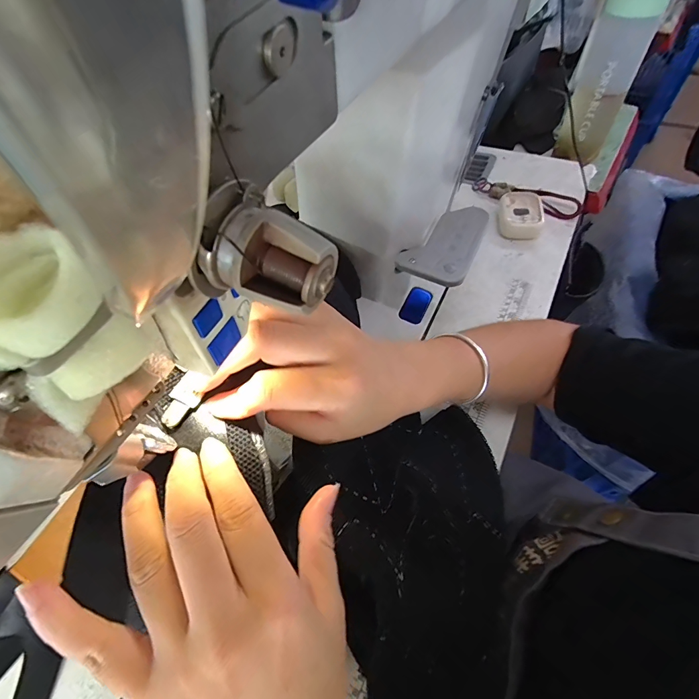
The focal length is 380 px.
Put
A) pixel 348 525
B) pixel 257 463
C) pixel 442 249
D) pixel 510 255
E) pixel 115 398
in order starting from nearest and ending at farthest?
pixel 115 398
pixel 257 463
pixel 348 525
pixel 442 249
pixel 510 255

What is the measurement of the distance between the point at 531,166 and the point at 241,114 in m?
0.633

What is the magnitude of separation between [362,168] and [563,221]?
13.36 inches

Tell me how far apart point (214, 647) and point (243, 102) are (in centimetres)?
16.7

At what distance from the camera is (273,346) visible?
0.172m

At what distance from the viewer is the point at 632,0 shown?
47.4cm

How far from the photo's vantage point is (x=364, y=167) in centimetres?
31.8

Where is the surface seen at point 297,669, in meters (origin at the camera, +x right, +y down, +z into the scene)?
(-0.019, 0.119, 0.141)

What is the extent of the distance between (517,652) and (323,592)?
18.0 cm

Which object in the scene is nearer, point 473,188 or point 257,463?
point 257,463

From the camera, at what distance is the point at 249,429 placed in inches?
7.84

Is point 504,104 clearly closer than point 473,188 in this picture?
No

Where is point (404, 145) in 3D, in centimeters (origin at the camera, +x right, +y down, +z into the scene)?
(4.2, -15.5, 28.6)

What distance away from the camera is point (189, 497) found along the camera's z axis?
6.20 inches

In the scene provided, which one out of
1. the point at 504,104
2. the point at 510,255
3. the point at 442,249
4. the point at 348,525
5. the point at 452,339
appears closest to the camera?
the point at 348,525

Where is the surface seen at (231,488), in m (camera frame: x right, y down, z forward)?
(-0.053, 0.061, 0.167)

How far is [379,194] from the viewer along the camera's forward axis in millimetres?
334

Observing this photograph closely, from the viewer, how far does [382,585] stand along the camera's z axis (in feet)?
0.842

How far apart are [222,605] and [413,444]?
0.231 metres

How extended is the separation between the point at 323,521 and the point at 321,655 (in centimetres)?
5.2

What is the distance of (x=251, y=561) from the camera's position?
0.149 meters

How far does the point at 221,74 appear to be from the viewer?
0.251ft

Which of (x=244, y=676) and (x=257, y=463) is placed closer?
(x=244, y=676)
